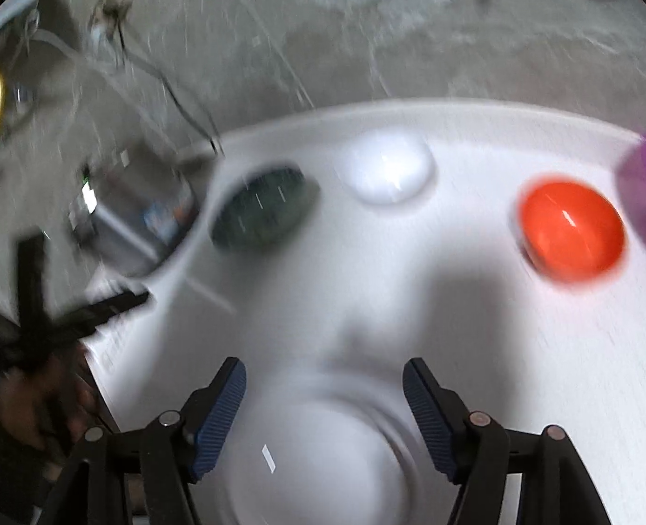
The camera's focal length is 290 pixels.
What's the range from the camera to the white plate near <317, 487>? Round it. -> The image puts the white plate near <317, 487> at a depth of 7 inches.
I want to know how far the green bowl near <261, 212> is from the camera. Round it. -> Seen from the camera, the green bowl near <261, 212> lies at a depth of 16 inches.
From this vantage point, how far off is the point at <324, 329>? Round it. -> The point at <324, 329> lies at roughly 11 inches from the camera.
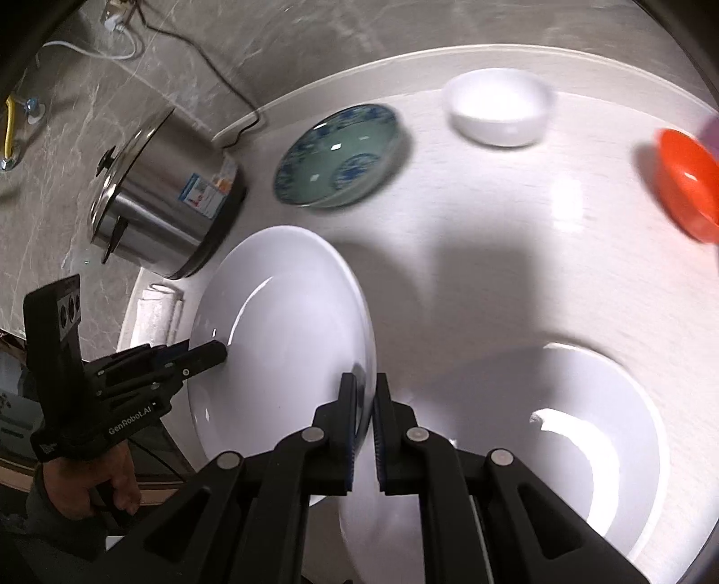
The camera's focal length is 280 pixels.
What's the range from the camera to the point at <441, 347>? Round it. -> The image puts the point at <441, 347> at a depth of 7 inches.
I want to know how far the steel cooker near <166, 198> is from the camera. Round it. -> Seen from the camera, the steel cooker near <166, 198> lies at a depth of 11 inches.
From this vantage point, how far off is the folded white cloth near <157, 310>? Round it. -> The folded white cloth near <157, 310> lies at roughly 16 inches from the camera.
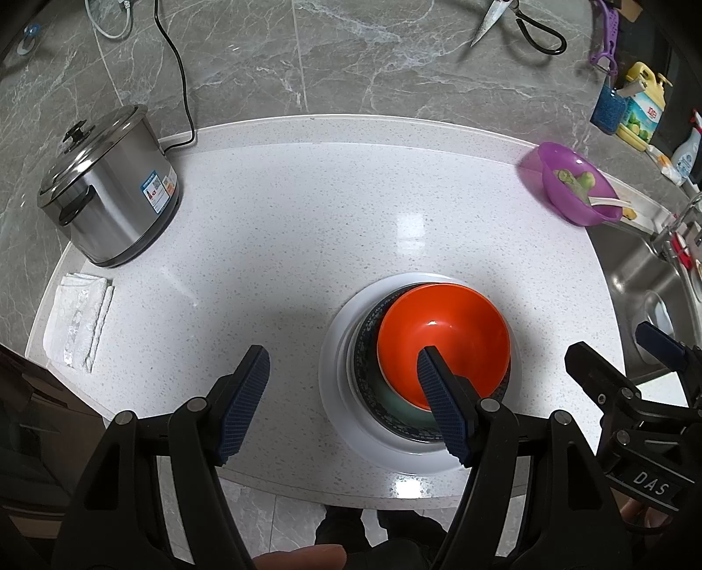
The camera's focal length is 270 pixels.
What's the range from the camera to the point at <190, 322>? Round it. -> The image puts the point at <190, 322> at a depth of 12 inches.
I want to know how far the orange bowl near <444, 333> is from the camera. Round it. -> Seen from the camera, the orange bowl near <444, 333> lies at a depth of 9 inches.
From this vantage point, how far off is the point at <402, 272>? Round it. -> The point at <402, 272> lies at roughly 13 inches from the camera.
